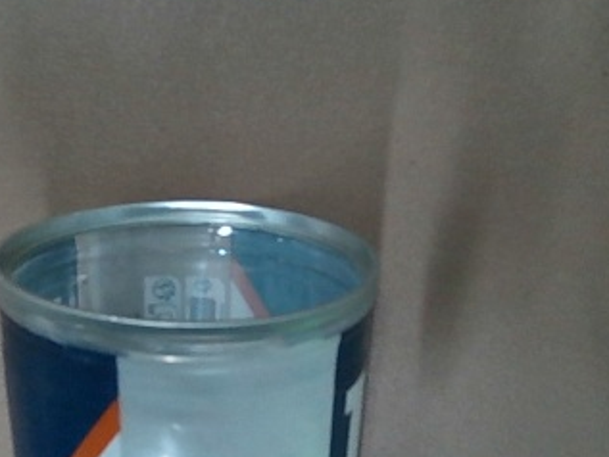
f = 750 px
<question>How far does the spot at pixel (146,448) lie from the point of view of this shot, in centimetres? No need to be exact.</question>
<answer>11</answer>
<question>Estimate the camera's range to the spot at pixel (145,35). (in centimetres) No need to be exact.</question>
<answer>17</answer>
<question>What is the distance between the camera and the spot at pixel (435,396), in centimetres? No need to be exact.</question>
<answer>19</answer>
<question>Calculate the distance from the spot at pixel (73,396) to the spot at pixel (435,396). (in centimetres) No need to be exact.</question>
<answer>10</answer>
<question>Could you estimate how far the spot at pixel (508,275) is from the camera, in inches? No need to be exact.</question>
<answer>7</answer>
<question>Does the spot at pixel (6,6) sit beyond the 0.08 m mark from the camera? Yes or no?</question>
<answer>Yes</answer>
